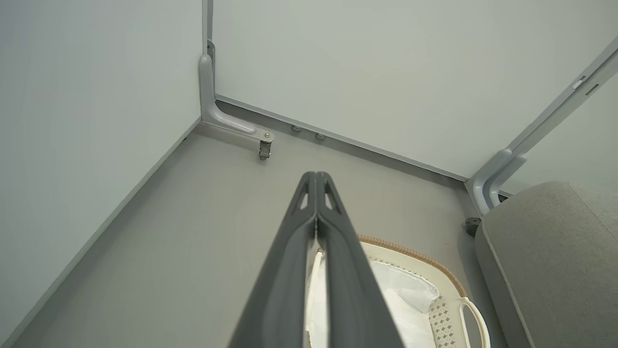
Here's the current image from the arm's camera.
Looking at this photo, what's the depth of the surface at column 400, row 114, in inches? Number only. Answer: 29.5
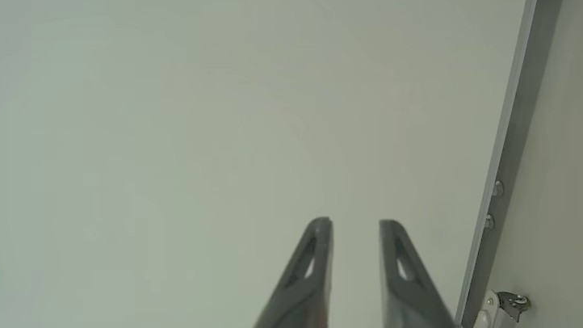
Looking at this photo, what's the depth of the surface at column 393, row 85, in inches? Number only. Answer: 28.7
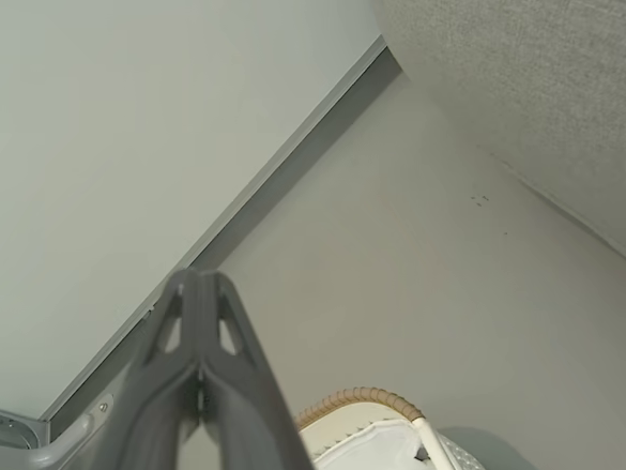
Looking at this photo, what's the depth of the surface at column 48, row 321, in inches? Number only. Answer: 33.1
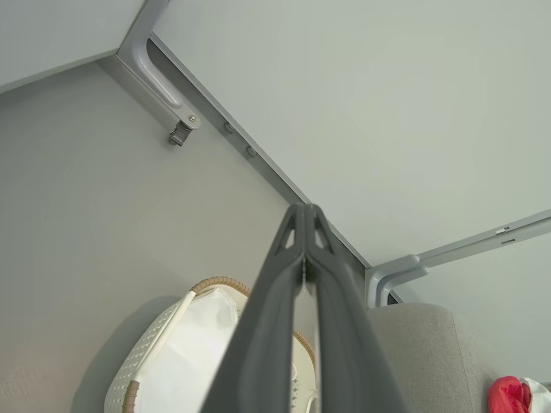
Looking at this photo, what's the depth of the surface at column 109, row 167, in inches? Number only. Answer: 22.9
